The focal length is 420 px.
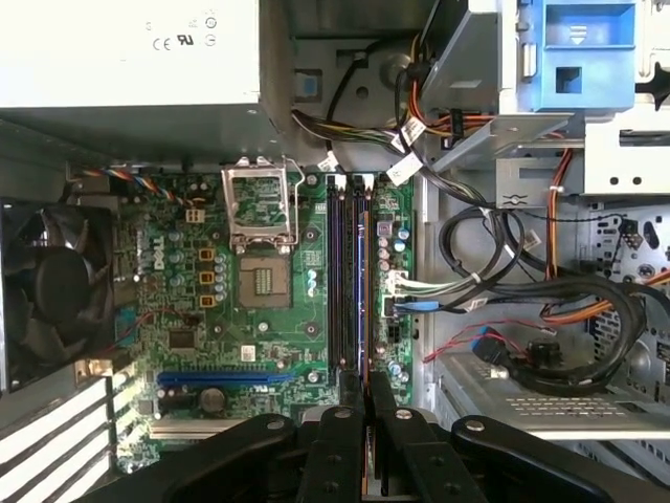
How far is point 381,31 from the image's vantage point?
1.033 ft

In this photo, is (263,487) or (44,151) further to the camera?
(44,151)

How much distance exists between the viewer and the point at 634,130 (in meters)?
0.18

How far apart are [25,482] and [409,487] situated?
27.4 cm

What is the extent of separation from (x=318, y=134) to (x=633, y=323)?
24.0 centimetres

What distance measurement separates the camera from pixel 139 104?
0.18 meters

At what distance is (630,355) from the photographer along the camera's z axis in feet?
0.95

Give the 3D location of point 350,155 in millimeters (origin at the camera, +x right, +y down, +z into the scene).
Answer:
(12, -80, 333)

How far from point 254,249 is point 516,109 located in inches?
8.42

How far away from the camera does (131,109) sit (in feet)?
0.62

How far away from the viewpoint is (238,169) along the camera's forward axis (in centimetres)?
30.2

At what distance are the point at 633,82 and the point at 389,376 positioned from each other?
0.813 feet

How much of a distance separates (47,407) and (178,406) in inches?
3.70

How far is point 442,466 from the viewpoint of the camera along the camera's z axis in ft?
0.28

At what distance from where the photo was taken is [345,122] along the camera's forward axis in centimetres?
33.2

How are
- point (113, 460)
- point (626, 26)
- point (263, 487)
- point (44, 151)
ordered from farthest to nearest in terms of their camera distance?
point (113, 460) > point (44, 151) > point (626, 26) > point (263, 487)

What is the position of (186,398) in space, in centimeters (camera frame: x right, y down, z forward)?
(-12.1, 11.6, 33.4)

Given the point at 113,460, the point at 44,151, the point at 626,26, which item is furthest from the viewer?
the point at 113,460

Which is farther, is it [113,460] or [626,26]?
[113,460]

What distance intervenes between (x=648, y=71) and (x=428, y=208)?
0.17m

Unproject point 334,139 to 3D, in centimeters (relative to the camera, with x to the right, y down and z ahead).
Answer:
(-0.1, -9.1, 32.5)

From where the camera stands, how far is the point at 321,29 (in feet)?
1.03

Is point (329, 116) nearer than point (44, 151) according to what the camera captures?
No
